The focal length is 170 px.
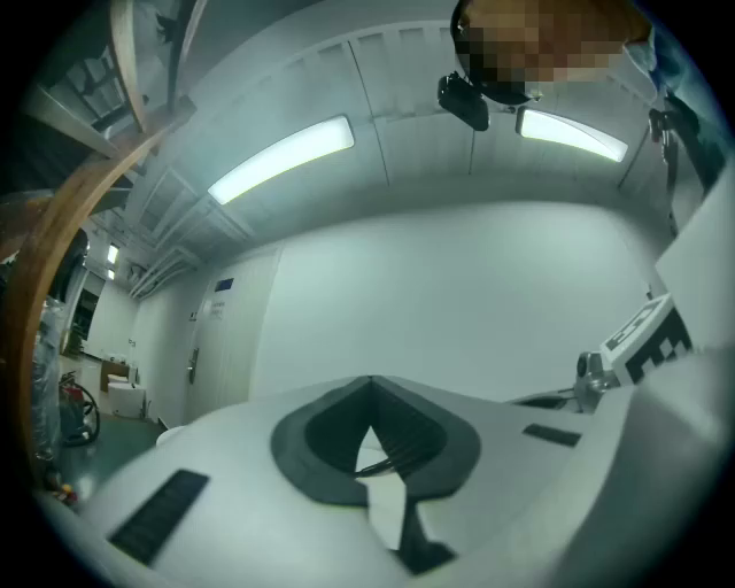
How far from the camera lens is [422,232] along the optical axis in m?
1.008

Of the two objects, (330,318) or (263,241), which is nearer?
(330,318)

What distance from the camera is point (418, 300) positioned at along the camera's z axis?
845 mm

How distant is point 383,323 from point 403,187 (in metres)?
1.071

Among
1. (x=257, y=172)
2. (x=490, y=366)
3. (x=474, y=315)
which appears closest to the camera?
(x=490, y=366)

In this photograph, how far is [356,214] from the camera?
121.0cm

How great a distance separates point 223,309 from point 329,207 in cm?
122.4

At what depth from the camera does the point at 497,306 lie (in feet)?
2.405

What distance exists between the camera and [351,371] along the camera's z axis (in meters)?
0.780

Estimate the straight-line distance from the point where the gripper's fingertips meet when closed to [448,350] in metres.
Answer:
0.729

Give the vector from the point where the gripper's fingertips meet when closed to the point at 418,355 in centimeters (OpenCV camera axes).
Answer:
(21.5, 22.9, 63.1)

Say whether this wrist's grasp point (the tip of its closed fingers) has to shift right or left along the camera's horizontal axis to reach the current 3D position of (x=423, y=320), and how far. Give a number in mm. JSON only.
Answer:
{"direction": "right", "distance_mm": 249}

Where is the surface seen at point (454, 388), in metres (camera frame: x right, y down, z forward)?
(0.363, 0.410, 0.642)

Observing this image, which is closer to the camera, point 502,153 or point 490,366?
point 490,366

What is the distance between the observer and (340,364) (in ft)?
2.644

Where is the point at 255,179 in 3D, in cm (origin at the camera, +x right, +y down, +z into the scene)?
(-73.6, -73.5, 88.7)

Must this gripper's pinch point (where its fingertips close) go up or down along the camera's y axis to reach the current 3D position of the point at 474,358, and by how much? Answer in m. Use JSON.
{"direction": "down", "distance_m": 0.240}

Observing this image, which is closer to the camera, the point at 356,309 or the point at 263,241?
the point at 356,309

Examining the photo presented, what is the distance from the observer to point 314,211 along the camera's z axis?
4.462 ft

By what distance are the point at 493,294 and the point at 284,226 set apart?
1614mm

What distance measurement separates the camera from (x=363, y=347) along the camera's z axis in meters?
0.815

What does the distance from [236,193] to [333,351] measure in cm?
125.9

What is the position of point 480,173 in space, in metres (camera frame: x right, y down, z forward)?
(0.921, -0.985, 1.120)

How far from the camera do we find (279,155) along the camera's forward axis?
776 mm

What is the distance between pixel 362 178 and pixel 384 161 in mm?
221

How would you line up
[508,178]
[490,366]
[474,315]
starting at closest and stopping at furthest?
[490,366], [474,315], [508,178]

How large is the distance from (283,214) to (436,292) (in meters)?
1.541
